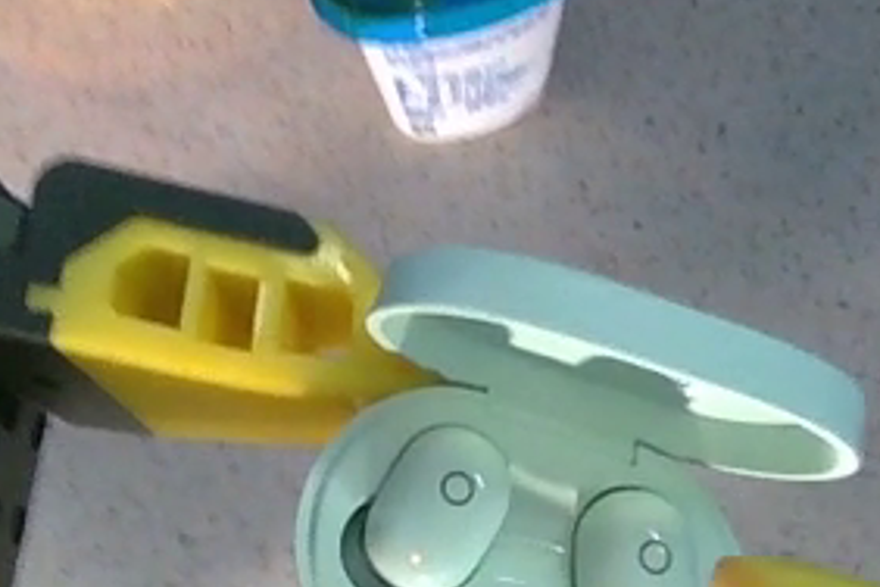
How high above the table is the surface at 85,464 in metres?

0.000 m

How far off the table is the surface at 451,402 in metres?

0.252 m

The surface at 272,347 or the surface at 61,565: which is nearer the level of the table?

the surface at 61,565

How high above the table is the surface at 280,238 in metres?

0.259 m

